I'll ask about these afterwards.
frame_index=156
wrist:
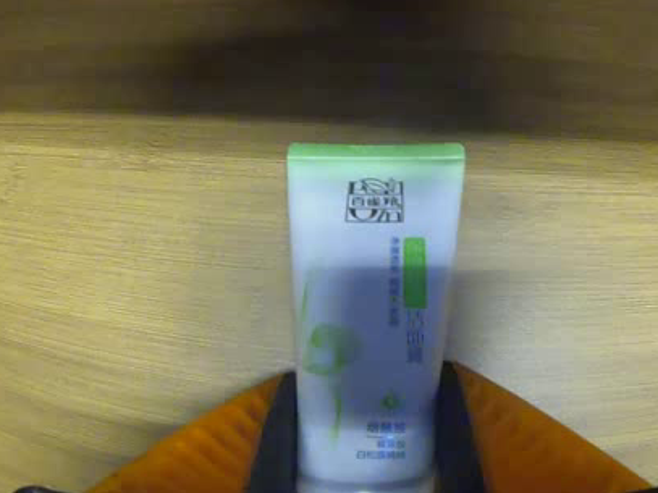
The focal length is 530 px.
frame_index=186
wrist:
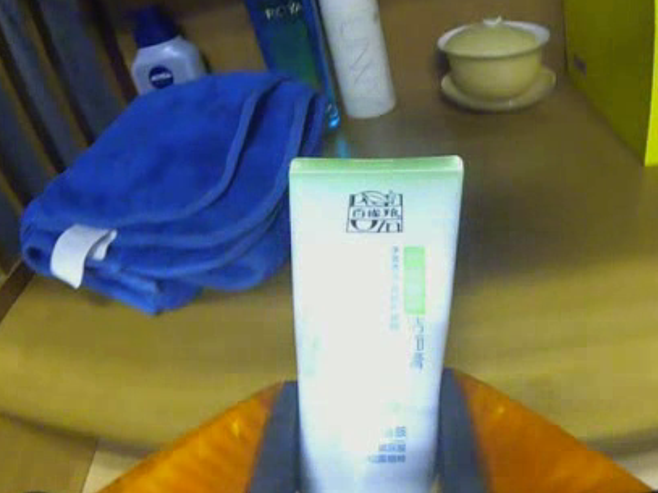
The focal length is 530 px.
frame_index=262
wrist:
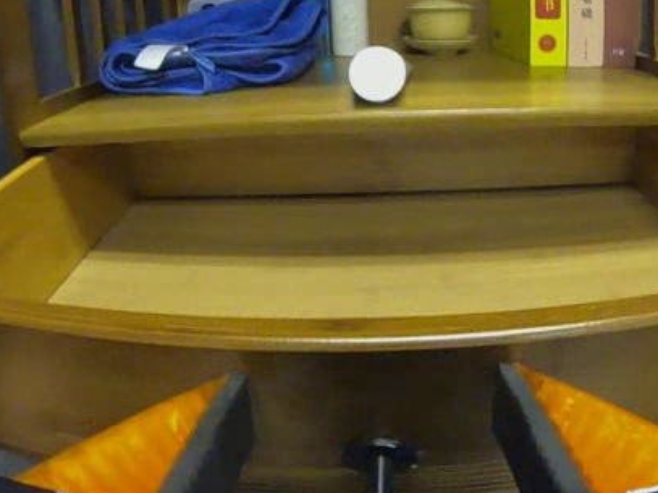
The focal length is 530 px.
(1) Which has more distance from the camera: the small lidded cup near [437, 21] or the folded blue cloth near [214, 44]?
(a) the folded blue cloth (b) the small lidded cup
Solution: b
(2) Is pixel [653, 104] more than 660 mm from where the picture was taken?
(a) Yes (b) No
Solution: b
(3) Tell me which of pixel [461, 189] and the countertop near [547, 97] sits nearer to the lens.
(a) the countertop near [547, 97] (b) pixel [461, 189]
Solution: a
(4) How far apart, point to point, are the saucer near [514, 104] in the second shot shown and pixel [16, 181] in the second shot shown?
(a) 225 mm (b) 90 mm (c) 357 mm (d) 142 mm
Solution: c
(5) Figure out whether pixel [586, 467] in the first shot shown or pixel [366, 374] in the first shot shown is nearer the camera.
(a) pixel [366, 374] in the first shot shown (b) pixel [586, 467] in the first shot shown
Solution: b
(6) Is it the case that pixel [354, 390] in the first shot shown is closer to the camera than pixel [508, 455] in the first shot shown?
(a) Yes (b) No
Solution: b
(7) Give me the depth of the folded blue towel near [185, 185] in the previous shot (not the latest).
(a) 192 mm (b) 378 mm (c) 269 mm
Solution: c
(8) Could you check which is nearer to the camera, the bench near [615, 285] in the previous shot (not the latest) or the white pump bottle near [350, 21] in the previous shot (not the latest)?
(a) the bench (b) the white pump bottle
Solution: a
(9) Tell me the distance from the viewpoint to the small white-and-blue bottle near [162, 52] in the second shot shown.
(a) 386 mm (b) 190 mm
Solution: a
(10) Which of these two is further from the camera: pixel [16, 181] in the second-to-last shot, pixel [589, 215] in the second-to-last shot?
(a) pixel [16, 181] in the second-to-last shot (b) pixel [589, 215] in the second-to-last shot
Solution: a
